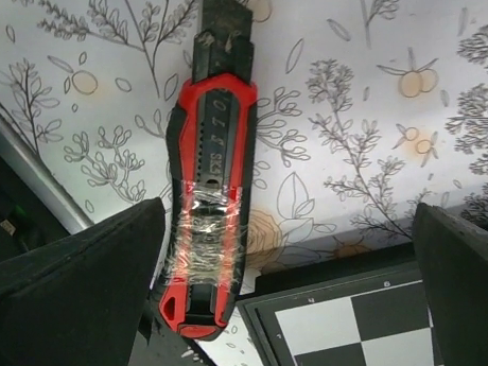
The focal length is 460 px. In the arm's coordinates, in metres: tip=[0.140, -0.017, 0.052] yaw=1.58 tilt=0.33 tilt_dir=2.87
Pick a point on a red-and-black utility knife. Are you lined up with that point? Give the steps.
Red-and-black utility knife: at (209, 136)
Where the gripper would land: (276, 143)
Gap right in the image ≈ -0.025 m
Gap up in the image ≈ 0.014 m
Image right, in the arm's axes = (cos(yaw), sin(yaw)) = (cos(1.58), sin(1.58)) = (-0.009, 1.000)
Image up, in the arm's axes = (-sin(yaw), cos(yaw)) = (-1.000, -0.009)
Move = gap right · image right + gap up · image up = -0.025 · (-0.009, 1.000) + 0.014 · (-1.000, -0.009) = (-0.014, -0.025) m
Target = tip + move = (0.140, -0.017) + (-0.014, -0.025) = (0.126, -0.042) m
Distance to move = √((-0.014)² + (-0.025)²) = 0.029 m
Lined up (within 0.02 m)? 0.029 ≥ 0.02, so no
